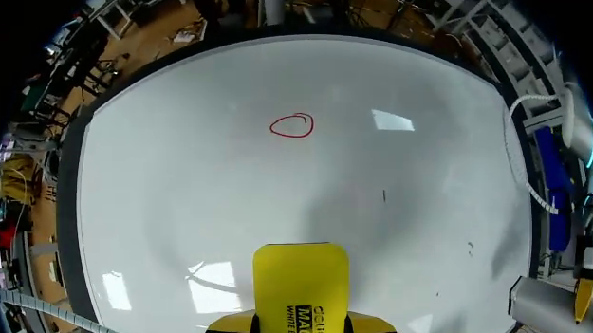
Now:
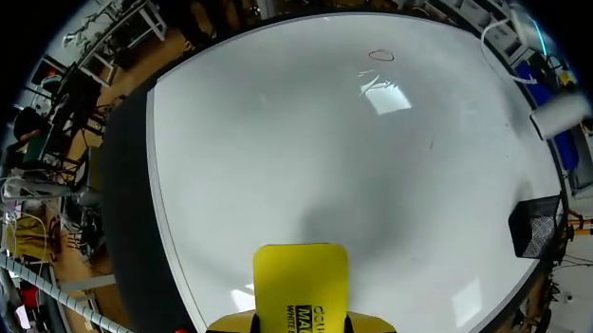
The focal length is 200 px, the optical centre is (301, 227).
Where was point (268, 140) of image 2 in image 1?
[136, 243]
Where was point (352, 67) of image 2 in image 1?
[232, 154]
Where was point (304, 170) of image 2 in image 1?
[155, 281]
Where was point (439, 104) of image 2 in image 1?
[344, 225]
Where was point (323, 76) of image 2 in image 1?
[192, 168]
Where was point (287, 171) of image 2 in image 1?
[145, 277]
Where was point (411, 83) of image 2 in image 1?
[312, 184]
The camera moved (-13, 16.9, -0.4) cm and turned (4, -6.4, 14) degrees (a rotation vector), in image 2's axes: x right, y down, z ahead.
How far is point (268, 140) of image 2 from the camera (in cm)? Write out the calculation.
Same point in image 1: (136, 243)
Lens distortion: too large to triangulate
Estimated depth ≈ 19.8 cm
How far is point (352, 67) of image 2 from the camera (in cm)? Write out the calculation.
Same point in image 1: (232, 154)
Lens distortion: too large to triangulate
Estimated depth ≈ 19.7 cm
